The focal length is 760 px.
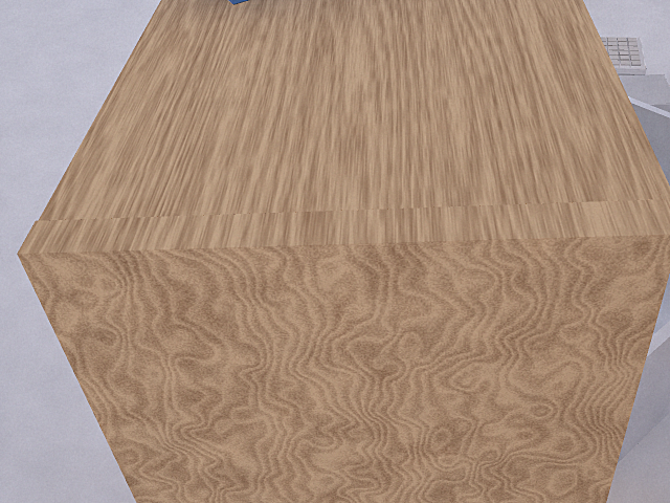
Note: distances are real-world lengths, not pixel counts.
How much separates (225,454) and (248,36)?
18.6cm

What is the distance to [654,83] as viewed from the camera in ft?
4.07

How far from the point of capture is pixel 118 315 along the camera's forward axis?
0.845ft

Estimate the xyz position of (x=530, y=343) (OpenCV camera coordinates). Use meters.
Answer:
(0.066, 0.031, 0.255)

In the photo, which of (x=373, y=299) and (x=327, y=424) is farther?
(x=327, y=424)

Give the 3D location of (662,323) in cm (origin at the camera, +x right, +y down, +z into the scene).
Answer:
(40.7, 8.9, 94.0)

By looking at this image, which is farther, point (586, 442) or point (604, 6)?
point (604, 6)

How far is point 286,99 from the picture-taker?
0.30 meters

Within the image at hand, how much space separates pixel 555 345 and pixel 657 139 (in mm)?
857

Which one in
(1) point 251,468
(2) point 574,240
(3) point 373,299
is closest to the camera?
(2) point 574,240

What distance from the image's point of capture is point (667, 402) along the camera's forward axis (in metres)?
0.82

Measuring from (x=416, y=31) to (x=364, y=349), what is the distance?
15.4cm

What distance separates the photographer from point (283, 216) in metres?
0.24

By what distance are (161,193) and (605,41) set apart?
1.41 m

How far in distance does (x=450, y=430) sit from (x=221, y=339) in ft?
0.31

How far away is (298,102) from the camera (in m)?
0.30

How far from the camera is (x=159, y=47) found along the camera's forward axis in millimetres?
348

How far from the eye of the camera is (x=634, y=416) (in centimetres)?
76.0

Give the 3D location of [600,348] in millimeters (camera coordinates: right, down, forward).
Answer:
(89, 33, 255)

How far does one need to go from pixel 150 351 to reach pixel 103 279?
0.04 m

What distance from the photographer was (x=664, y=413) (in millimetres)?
830

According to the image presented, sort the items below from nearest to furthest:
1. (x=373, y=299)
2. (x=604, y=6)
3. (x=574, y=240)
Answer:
(x=574, y=240) → (x=373, y=299) → (x=604, y=6)
